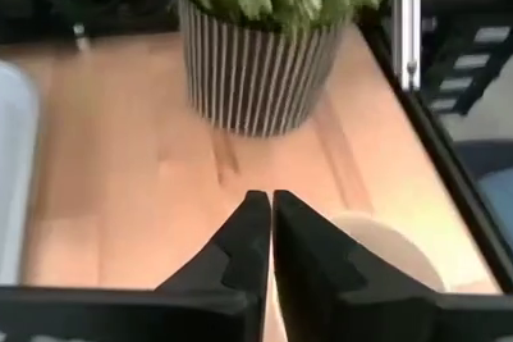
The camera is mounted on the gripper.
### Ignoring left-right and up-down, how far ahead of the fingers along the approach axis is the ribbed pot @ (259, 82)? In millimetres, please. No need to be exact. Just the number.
204

